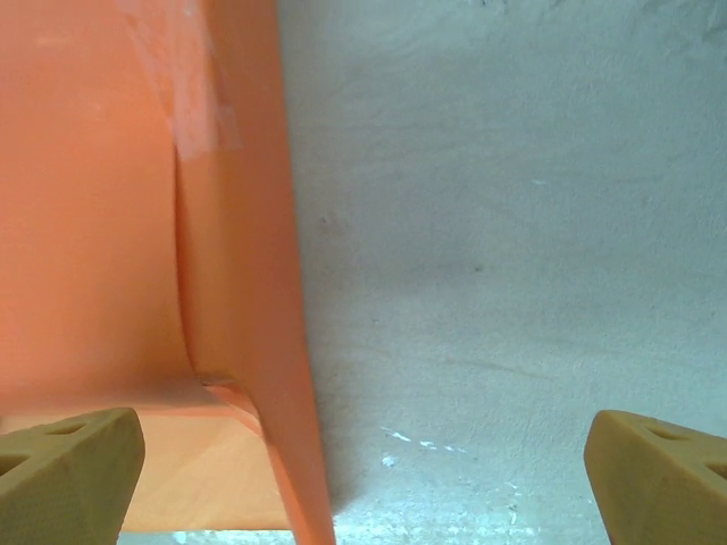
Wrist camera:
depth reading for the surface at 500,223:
16.3 cm
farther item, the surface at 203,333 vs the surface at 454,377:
the surface at 454,377
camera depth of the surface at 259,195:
14.1 cm
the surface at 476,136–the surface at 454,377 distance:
8.9 cm
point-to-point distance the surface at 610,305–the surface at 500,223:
4.8 cm
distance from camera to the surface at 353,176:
17.1 cm
